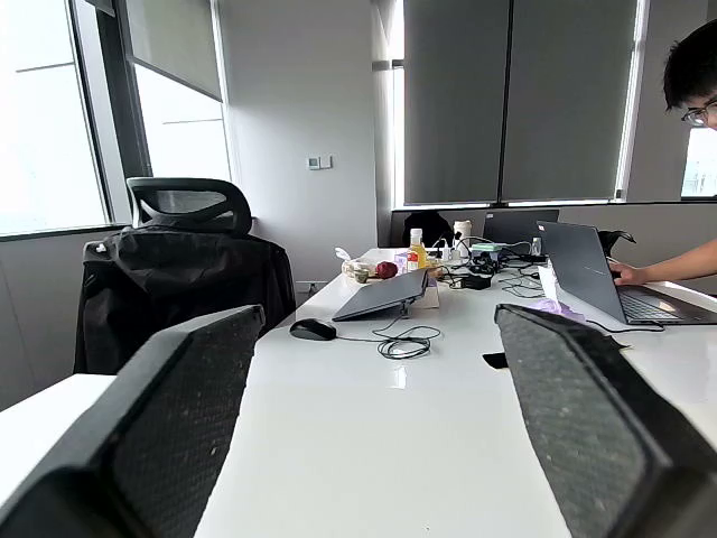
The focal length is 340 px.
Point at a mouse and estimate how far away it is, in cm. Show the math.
Location: (313, 331)
Edges: (291, 327), (336, 332)
Size in pixels = sqrt((336 - 291)^2 + (332 - 327)^2) = 45 px
Real size ≈ 9.8 cm
Distance from the camera = focal length * real size / size in pixels = 340 * 9.8 / 45 = 74.0 cm
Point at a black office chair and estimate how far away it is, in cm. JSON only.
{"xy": [184, 241], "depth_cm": 74.6}
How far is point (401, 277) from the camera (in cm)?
102.0
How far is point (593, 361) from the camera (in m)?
0.061
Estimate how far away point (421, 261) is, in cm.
111.5
